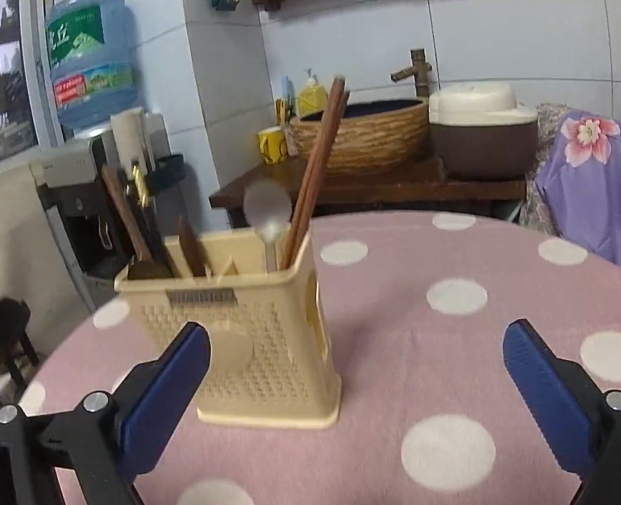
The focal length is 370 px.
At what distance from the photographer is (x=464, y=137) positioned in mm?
631

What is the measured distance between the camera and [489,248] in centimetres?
46.0

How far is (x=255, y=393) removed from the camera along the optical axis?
0.273 m

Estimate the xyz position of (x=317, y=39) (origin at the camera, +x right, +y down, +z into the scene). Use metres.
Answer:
(0.008, -0.708, 1.081)

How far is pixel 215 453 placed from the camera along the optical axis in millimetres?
274

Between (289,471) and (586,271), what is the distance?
1.295ft

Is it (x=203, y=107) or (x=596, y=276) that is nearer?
(x=596, y=276)

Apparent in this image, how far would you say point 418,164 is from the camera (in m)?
0.849

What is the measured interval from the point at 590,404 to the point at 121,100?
111.4 centimetres

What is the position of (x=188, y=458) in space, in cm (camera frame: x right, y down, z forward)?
(-11.1, 17.9, 27.2)

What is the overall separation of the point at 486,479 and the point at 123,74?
44.40 inches

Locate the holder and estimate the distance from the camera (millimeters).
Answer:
(249, 342), 240 millimeters

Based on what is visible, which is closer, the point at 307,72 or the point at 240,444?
the point at 240,444

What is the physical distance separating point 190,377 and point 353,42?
3.914 ft

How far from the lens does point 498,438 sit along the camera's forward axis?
226 mm

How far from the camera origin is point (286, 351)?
24.0 cm

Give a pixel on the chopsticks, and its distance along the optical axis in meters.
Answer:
[317,168], 0.244 meters

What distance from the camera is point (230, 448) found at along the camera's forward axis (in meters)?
0.278

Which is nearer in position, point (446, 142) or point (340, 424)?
point (340, 424)
